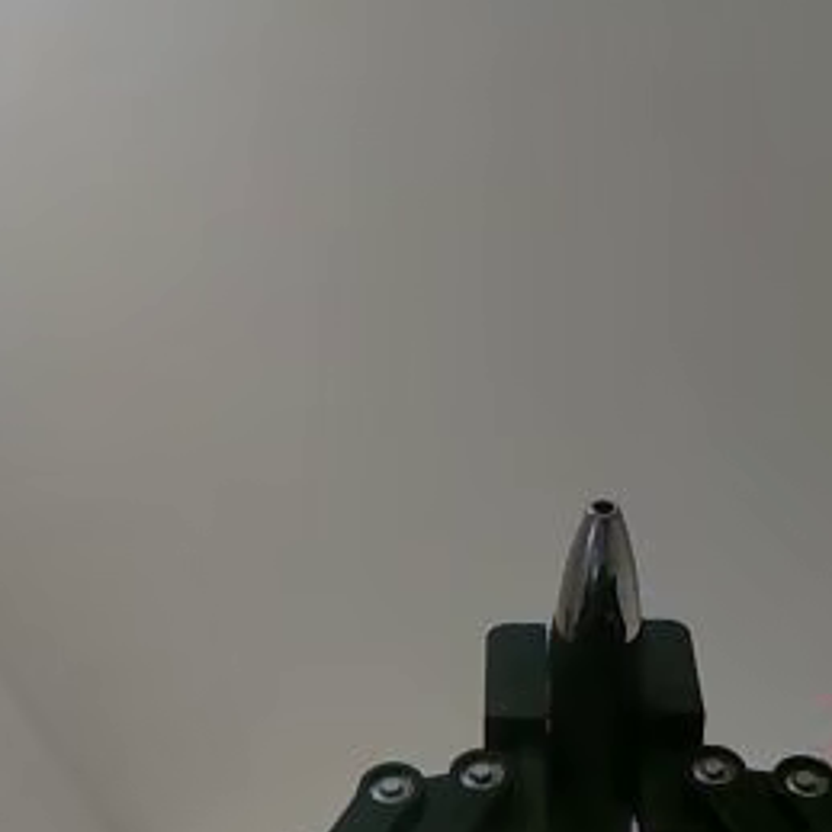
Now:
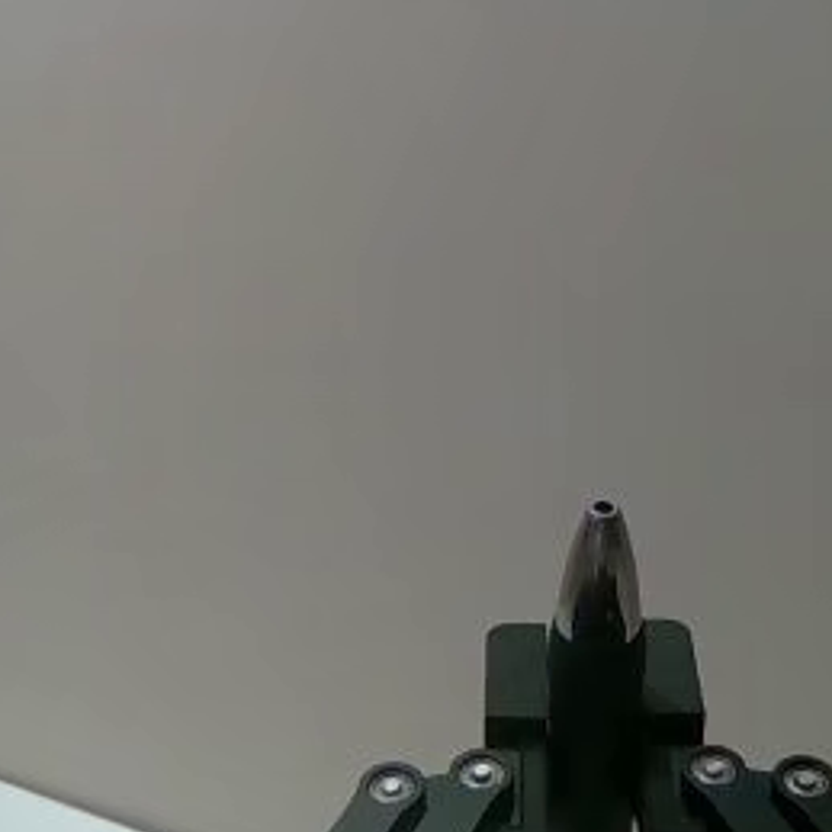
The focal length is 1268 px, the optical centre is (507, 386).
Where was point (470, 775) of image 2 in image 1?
on the gripper
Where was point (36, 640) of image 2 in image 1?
[360, 739]
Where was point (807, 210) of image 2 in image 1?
[805, 124]
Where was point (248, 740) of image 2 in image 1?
hidden
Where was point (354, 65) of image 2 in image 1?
[416, 163]
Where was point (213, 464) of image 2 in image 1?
[438, 530]
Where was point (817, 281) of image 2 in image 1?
out of view
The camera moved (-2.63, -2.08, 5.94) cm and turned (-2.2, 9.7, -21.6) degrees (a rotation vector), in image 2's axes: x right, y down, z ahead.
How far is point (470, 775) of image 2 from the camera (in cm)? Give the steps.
Match in image 1: it moves with the camera, so can't triangulate
Estimated depth: about 14.8 cm
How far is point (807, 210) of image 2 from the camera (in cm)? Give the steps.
Match in image 1: (805, 124)
Lens distortion: small
With the camera's turn undone = (805, 124) rotated by (2.2, -9.7, 21.6) degrees = (673, 169)
Disparity in x = 673 - 807 = -134 px
Pixels from centre = 673 - 507 = 166 px
Depth = (focal length * move right - pixels from centre * move ahead) / disparity = (1268 * (-2.63) - 166 * 5.94) / (-134) = (-3334.84 - 986.04) / (-134) = -4320.88 / (-134) = 32.2 cm
